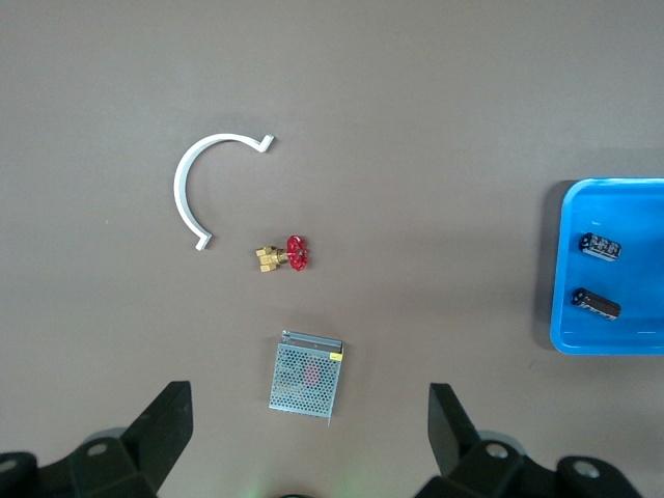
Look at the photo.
In this photo, of the spot at <487, 480> and the spot at <367, 102>, the one closer to the camera is the spot at <487, 480>.
Looking at the spot at <589, 99> and the spot at <221, 473>, the one further back is the spot at <221, 473>.
Seen from the camera, the spot at <470, 342> lies at a depth of 639 mm.
